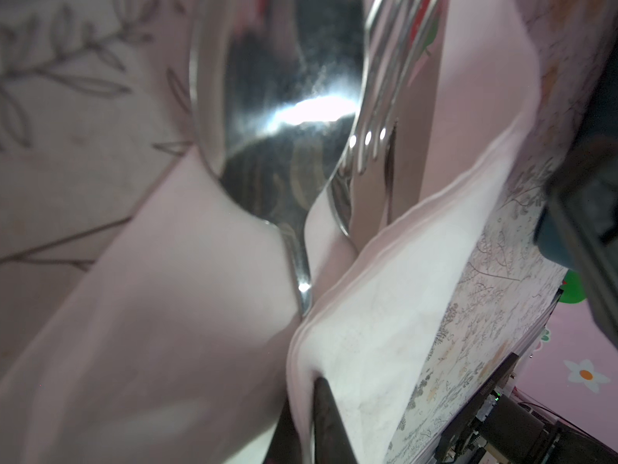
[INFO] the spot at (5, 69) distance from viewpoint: 1.4 inches
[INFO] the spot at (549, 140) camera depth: 6.3 inches
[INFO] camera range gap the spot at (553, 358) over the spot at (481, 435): 7.8 inches
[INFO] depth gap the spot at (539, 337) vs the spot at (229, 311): 18.1 inches
